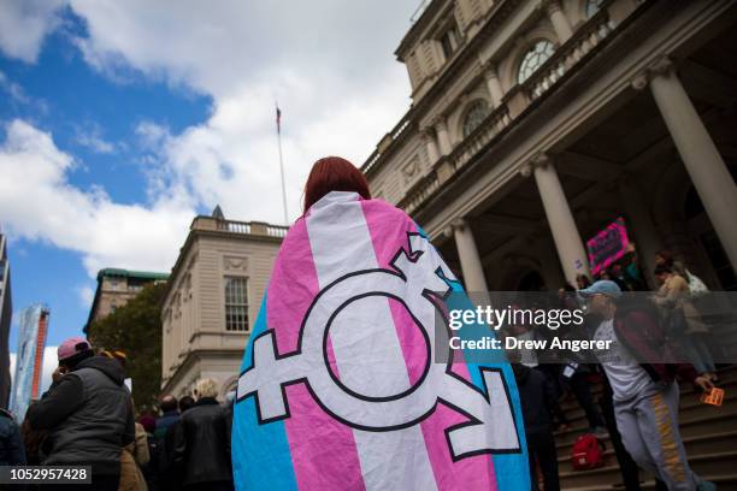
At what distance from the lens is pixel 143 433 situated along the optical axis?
16.1 ft

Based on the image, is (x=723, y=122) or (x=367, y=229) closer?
(x=367, y=229)

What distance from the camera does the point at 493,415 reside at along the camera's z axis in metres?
1.85

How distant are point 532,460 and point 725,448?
241 cm

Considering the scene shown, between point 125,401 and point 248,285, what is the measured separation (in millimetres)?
25402

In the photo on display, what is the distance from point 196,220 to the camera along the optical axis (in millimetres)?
28500

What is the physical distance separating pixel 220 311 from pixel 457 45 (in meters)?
18.8

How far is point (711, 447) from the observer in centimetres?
554

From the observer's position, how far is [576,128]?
36.1 ft

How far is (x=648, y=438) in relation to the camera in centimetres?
400

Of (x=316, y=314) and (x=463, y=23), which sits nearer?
(x=316, y=314)

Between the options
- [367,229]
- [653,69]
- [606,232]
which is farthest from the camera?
[606,232]

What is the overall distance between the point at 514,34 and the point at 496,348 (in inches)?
606

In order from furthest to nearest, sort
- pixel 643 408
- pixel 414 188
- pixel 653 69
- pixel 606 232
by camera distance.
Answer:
pixel 414 188
pixel 606 232
pixel 653 69
pixel 643 408

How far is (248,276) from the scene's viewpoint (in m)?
28.7

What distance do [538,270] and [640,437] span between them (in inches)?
546

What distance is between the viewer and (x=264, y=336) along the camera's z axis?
6.90ft

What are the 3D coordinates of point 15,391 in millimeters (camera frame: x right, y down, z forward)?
(-25891, 10718, 34719)

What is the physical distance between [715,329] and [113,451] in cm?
757

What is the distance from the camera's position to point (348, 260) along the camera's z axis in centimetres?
215

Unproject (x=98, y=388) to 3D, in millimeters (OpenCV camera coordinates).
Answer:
(-2027, 1070, 3553)

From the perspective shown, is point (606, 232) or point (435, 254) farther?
point (606, 232)

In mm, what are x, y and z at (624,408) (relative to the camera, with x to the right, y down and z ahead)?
(2293, 1462, 4246)
